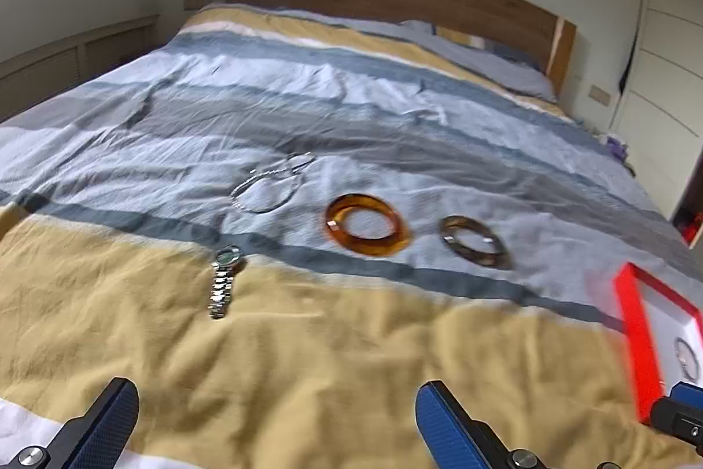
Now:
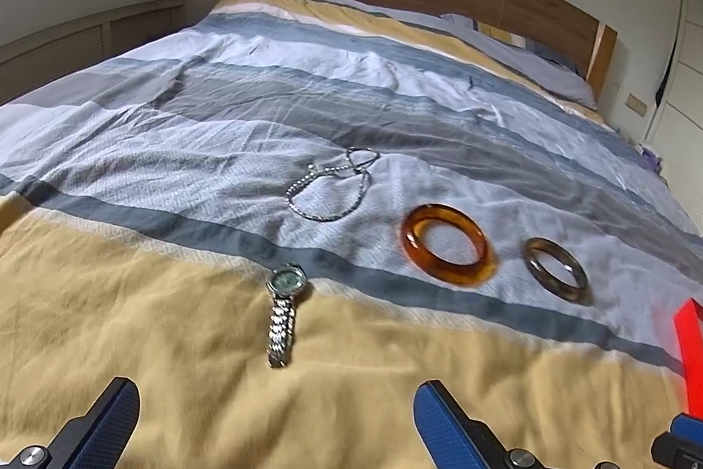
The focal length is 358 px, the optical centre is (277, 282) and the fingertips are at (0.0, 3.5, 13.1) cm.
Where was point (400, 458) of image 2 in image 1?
[307, 378]
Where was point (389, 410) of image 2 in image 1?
[298, 343]
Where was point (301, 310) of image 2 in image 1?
[237, 277]
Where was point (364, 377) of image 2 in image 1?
[280, 320]
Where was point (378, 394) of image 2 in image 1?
[289, 331]
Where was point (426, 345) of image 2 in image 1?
[337, 300]
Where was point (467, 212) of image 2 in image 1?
[386, 199]
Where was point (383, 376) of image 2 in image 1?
[295, 319]
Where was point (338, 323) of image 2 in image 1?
[264, 285]
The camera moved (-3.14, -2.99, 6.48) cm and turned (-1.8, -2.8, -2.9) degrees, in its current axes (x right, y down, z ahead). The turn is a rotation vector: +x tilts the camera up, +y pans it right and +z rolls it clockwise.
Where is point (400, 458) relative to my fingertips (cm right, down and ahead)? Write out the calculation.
In image 1: (307, 378)
Lens distortion: too large to triangulate
Estimated depth ≈ 14.5 cm
Right of the camera ≈ 5.7 cm
Down from the camera ≈ 8.2 cm
Offset = (right, down, depth) − fingertips = (5.7, 8.2, 14.5) − (0.0, 3.5, 13.1) = (5.7, 4.7, 1.4) cm
Would the fingertips close on that exact spot? no
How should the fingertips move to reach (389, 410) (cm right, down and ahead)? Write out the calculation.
In image 1: (298, 343)
Lens distortion: too large to triangulate
Estimated depth ≈ 15.9 cm
Right of the camera ≈ 5.4 cm
Down from the camera ≈ 6.2 cm
Offset = (right, down, depth) − fingertips = (5.4, 6.2, 15.9) − (0.0, 3.5, 13.1) = (5.4, 2.7, 2.8) cm
Would the fingertips close on that exact spot? no
